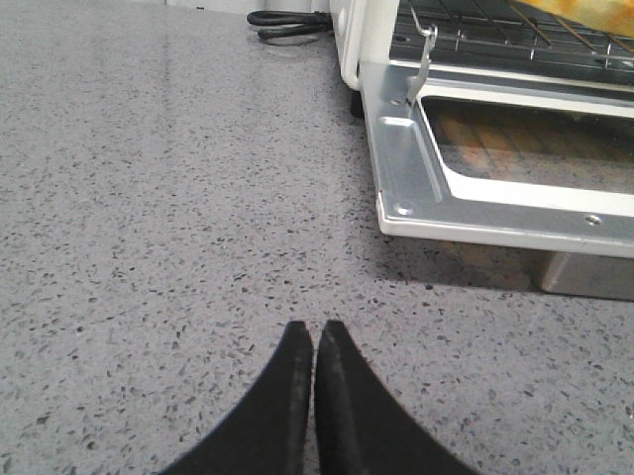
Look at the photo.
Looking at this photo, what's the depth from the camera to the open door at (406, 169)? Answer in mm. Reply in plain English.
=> About 202 millimeters from the camera.
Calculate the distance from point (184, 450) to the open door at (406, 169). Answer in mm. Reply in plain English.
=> Around 130 millimeters.
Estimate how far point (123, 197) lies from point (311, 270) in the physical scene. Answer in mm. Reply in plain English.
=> About 102 millimeters apart.
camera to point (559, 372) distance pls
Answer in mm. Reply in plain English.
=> 172 millimeters.
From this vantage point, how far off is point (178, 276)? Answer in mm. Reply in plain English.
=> It's roughly 195 millimeters from the lens.
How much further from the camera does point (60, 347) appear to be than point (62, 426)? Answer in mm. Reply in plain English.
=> Just about 22 millimeters.
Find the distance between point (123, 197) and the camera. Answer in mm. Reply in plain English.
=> Close to 237 millimeters.
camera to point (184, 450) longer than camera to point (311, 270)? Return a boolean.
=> False
